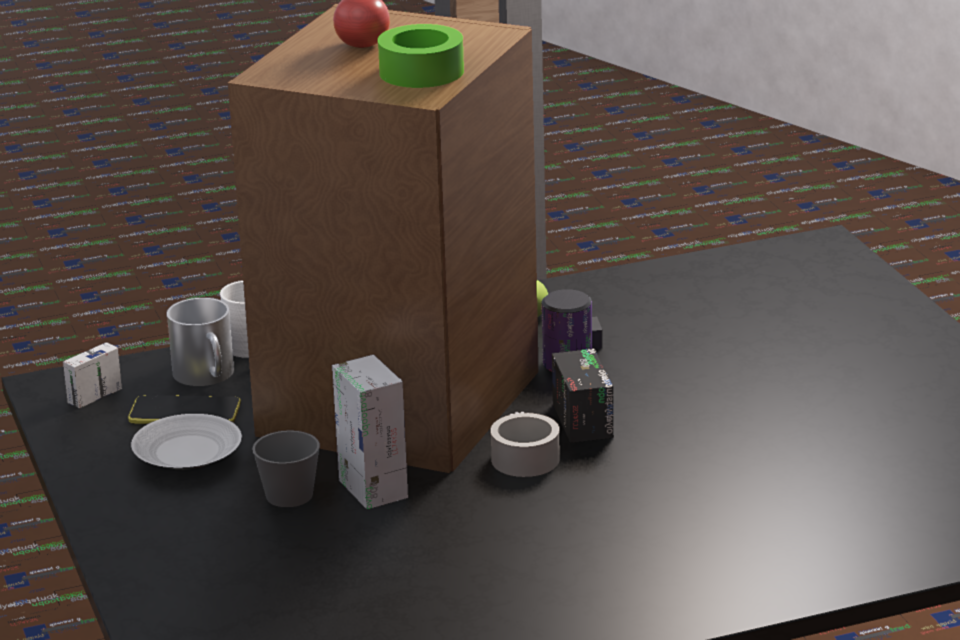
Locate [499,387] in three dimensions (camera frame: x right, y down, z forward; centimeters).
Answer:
(2.8, 9.7, 368.5)

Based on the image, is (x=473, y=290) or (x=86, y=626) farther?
(x=86, y=626)

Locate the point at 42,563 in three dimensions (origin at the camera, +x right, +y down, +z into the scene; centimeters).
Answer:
(-80.0, 44.5, 470.2)

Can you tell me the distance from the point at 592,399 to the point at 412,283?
1.092ft

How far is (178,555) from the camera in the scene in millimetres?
3390

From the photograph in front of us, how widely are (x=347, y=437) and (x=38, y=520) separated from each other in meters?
1.520

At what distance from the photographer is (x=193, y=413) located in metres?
3.724

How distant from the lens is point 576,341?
12.424ft

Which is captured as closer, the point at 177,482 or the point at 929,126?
the point at 177,482

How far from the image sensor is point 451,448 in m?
3.552

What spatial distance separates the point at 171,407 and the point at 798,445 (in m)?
0.907

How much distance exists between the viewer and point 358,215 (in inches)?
135.46

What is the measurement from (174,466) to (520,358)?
21.16 inches

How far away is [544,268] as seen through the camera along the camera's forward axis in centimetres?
558.5

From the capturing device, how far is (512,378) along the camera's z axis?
3729 mm

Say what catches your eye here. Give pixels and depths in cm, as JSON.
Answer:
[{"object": "mug", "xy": [200, 341], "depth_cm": 378.5}]

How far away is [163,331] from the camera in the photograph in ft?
18.174
